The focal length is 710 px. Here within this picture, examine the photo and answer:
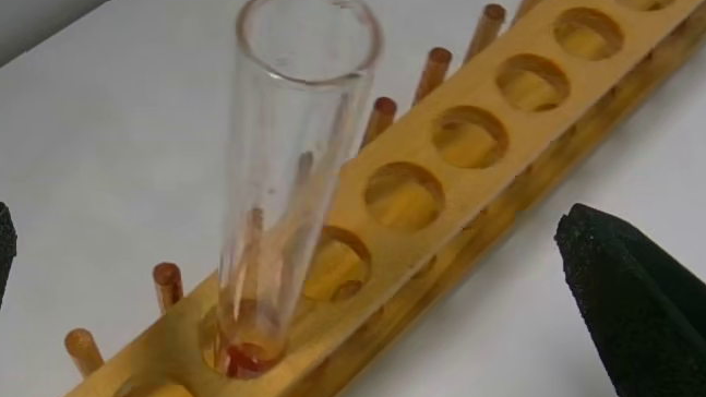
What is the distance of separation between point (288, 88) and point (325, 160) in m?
0.018

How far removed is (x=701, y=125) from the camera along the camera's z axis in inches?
13.48

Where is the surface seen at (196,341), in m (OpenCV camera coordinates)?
(-0.038, 0.035, 0.168)

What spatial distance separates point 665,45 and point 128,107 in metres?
0.239

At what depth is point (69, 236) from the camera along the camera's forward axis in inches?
10.85

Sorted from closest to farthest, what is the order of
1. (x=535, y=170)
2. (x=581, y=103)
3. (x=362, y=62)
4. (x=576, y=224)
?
1. (x=362, y=62)
2. (x=576, y=224)
3. (x=581, y=103)
4. (x=535, y=170)

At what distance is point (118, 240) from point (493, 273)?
0.151 metres

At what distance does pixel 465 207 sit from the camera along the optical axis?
0.660ft

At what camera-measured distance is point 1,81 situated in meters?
0.314

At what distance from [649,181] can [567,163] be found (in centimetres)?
3.9

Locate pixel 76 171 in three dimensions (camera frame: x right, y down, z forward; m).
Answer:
(-0.120, -0.012, 0.292)

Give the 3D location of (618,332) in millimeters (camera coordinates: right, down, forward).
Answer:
(38, 20, 111)

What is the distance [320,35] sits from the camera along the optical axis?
9.5 cm

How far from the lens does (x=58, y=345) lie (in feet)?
0.821

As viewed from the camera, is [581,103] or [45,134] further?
[45,134]

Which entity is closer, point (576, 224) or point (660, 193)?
point (576, 224)

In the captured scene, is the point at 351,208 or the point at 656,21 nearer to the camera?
the point at 351,208

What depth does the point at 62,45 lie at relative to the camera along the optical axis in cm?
32.9

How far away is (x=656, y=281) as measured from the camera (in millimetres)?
104

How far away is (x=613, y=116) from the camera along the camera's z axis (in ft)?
1.069

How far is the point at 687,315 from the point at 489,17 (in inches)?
7.00

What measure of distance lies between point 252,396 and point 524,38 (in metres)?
0.142

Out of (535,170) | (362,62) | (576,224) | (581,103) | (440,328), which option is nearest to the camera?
(362,62)
